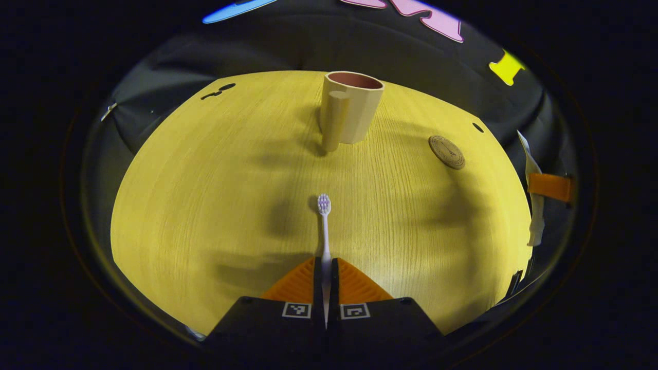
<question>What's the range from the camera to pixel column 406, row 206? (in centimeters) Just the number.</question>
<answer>19</answer>
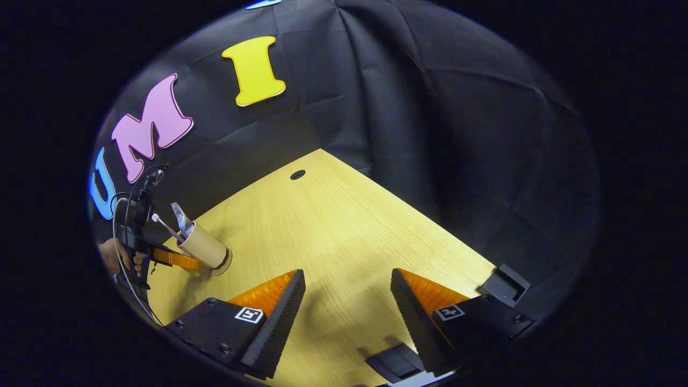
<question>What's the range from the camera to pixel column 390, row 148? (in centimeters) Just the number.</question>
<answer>56</answer>
